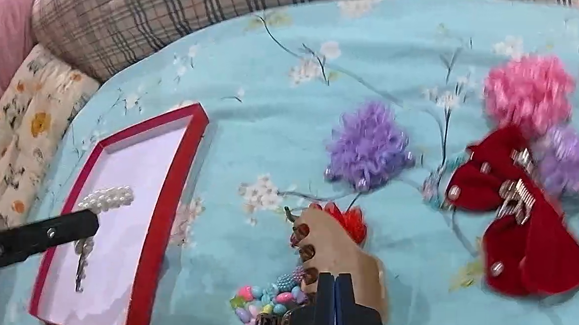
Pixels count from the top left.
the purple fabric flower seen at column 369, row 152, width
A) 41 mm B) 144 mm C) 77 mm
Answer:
C
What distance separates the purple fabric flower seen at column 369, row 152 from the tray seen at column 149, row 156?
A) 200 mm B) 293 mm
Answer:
B
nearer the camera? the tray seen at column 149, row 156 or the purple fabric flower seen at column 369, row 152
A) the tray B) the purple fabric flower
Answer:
B
